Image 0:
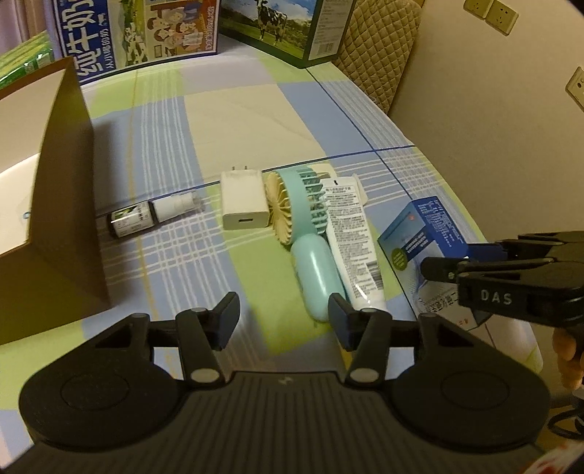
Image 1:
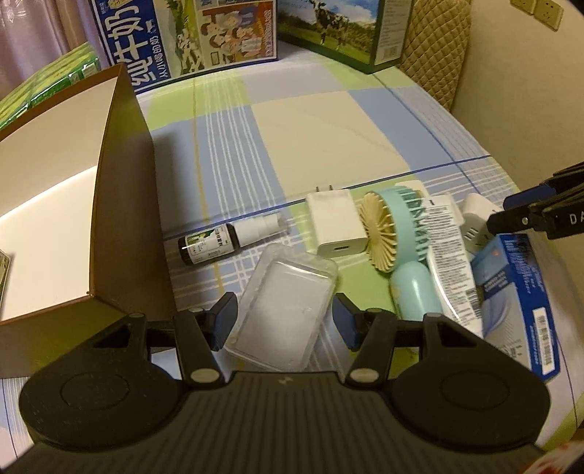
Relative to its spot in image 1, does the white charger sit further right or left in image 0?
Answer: left
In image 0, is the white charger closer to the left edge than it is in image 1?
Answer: yes
